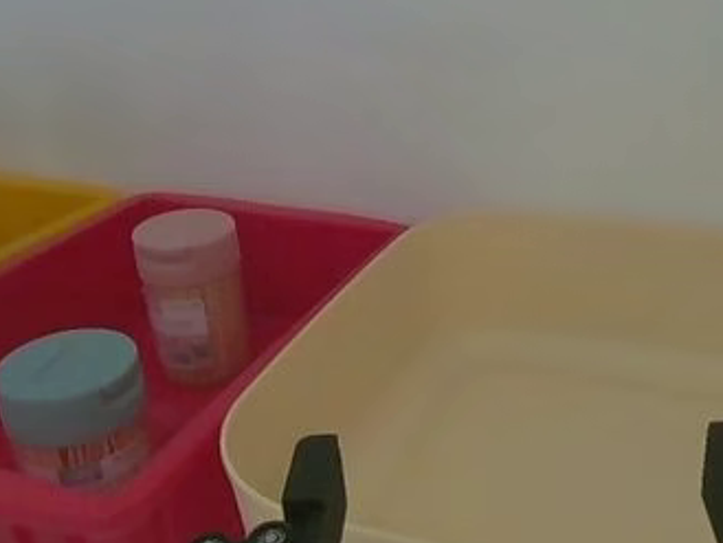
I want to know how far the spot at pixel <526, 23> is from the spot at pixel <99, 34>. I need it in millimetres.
253
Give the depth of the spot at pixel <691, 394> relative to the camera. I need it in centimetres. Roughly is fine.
42
